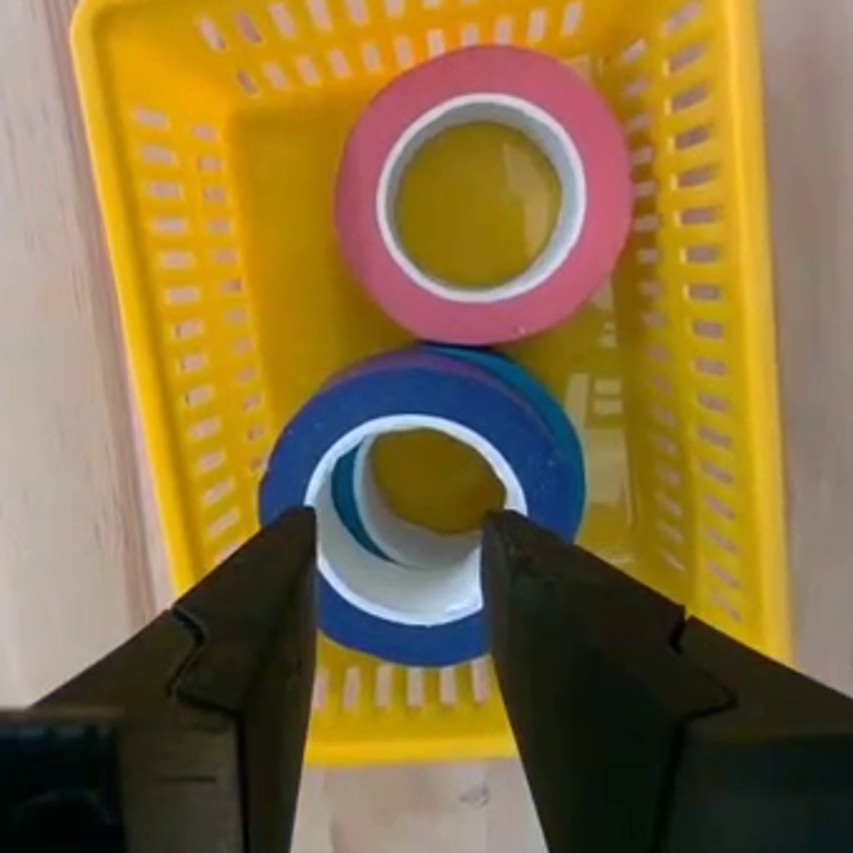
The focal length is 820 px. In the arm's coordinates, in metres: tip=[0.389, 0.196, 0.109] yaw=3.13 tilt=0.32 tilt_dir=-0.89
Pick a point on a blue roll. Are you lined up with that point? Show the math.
Blue roll: pixel (417, 505)
Going straight down, the gripper lands at: (449, 462)
Error right in the image ≈ -0.008 m
Error up in the image ≈ -0.011 m
Image right, in the arm's axes = (cos(yaw), sin(yaw)) = (cos(3.13), sin(3.13)) = (-1.000, 0.012)
Image up, in the arm's axes = (-sin(yaw), cos(yaw)) = (-0.012, -1.000)
Move = error right × image right + error up × image up = -0.008 × (-1.000, 0.012) + (-0.011) × (-0.012, -1.000) = (0.008, 0.011) m
Goal = tip + move = (0.389, 0.196) + (0.008, 0.011) = (0.397, 0.207) m
Distance to move = √(0.008² + 0.011²) = 0.014 m
Lined up (within 0.02 m)? 0.014 < 0.02, so yes
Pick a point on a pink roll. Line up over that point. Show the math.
Pink roll: pixel (482, 189)
Going straight down, the gripper lands at: (449, 462)
Error right in the image ≈ 0.006 m
Error up in the image ≈ 0.064 m
Image right, in the arm's axes = (cos(yaw), sin(yaw)) = (cos(3.13), sin(3.13)) = (-1.000, 0.012)
Image up, in the arm's axes = (-sin(yaw), cos(yaw)) = (-0.012, -1.000)
Move = error right × image right + error up × image up = 0.006 × (-1.000, 0.012) + 0.064 × (-0.012, -1.000) = (-0.007, -0.064) m
Goal = tip + move = (0.389, 0.196) + (-0.007, -0.064) = (0.382, 0.132) m
Distance to move = √((-0.007)² + (-0.064)²) = 0.064 m
Lined up before moving (within 0.02 m)? 0.064 ≥ 0.02, so no
